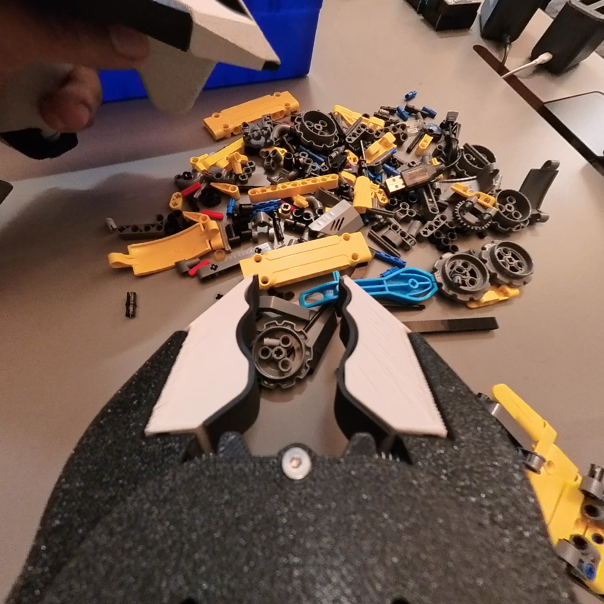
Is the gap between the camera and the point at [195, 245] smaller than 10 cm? no
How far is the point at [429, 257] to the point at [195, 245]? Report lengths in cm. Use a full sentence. The real-world distance between the point at [429, 257] and the point at [195, 245] is approximately 17.7 cm.
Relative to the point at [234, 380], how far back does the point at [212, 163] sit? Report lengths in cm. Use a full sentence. The offset in depth of the point at [212, 163] relative to the point at [234, 380] is 13.0 cm.
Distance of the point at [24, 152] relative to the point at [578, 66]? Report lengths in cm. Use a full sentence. The 3D distance between the point at [578, 66] and the point at [24, 152] comes to 59.1 cm.
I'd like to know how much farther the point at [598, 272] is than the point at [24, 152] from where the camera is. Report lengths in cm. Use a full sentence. Taking the point at [24, 152] as the reference, the point at [598, 272] is farther away by 5.2 cm.
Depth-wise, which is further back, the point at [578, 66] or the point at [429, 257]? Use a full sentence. Between the point at [578, 66] and the point at [429, 257], the greater distance from the camera belongs to the point at [578, 66].
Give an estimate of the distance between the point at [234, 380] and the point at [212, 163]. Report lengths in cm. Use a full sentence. The distance of the point at [234, 380] from the point at [212, 163] is about 19.4 cm.
